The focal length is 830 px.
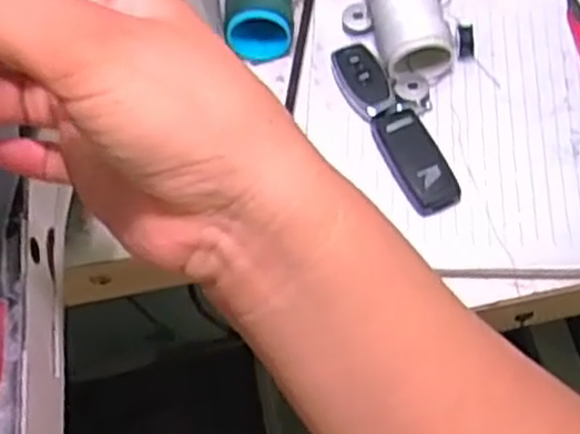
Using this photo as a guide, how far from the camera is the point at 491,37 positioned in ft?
1.680

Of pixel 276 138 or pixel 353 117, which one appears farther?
pixel 353 117

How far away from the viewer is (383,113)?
0.482 metres

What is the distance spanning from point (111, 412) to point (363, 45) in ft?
2.046

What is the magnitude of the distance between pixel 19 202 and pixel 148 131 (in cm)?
14.5

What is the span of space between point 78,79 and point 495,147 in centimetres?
29.7

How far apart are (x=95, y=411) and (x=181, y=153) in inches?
31.67

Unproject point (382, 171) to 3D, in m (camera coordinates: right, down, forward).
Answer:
(0.054, -0.027, 0.480)

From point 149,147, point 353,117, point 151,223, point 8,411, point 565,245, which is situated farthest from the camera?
point 353,117

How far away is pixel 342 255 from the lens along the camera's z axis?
25.3cm

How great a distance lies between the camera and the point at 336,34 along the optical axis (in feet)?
1.722

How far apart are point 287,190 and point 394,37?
25.9 cm

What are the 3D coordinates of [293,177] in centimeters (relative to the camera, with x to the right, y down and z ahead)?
(0.1, -1.2, 24.7)

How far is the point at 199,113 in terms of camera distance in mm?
233

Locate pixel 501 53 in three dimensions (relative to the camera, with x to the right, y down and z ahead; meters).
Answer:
(0.132, -0.102, 0.504)

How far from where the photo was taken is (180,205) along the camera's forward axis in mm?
249

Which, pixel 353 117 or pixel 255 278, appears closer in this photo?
pixel 255 278

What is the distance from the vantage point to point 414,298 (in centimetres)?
26.8

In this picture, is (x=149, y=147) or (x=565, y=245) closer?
(x=149, y=147)

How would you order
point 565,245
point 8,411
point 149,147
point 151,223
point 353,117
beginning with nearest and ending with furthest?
point 149,147 < point 151,223 < point 8,411 < point 565,245 < point 353,117

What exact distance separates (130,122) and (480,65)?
0.320 metres

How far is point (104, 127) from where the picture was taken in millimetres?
235

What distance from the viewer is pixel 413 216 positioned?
1.520 feet
